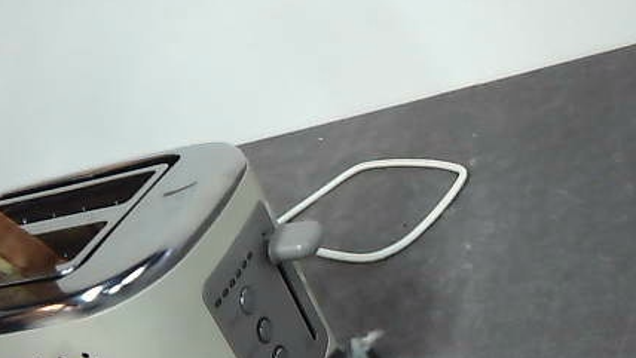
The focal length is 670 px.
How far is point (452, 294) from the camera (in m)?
0.492
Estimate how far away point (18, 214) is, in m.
0.409
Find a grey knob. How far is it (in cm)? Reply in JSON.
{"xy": [296, 239], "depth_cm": 36.3}
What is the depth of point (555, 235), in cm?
50.8
